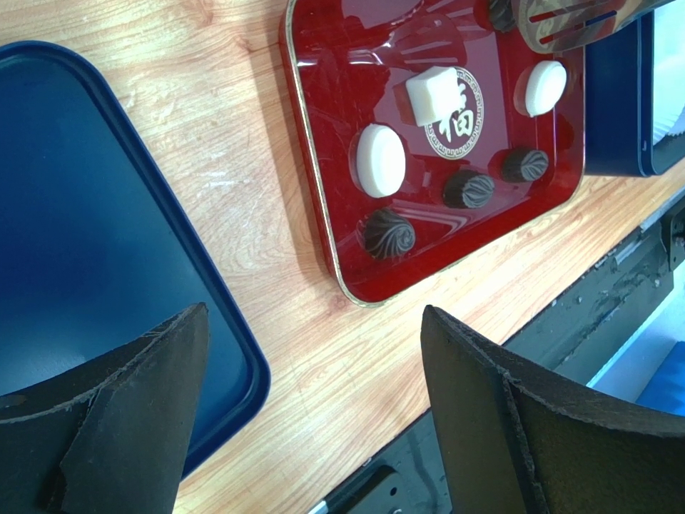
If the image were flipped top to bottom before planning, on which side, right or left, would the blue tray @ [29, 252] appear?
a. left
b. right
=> a.
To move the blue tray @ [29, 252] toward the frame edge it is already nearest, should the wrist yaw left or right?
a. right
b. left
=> a.
